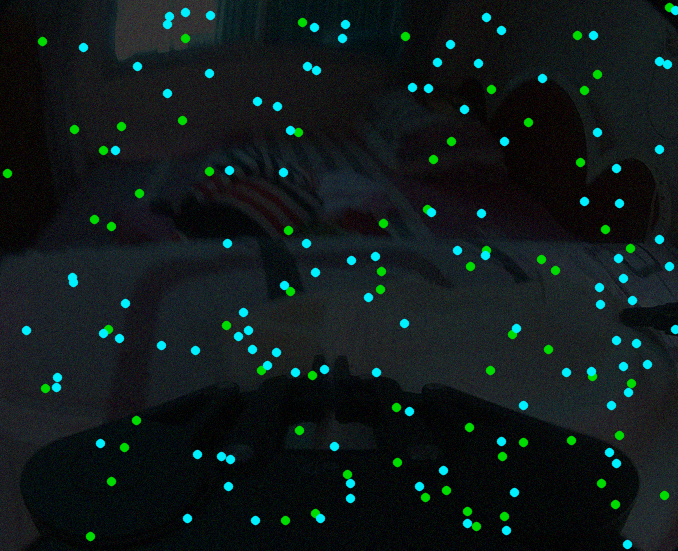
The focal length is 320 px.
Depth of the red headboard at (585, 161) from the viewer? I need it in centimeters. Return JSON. {"result_cm": 86.3}
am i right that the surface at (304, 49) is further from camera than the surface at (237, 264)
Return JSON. {"result": true}
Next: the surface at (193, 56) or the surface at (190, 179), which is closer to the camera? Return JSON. {"result": "surface at (190, 179)"}
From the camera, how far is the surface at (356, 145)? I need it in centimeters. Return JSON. {"result_cm": 137.3}
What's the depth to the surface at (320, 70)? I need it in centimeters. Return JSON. {"result_cm": 135.8}
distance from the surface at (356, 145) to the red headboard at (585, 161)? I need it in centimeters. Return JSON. {"result_cm": 103.9}
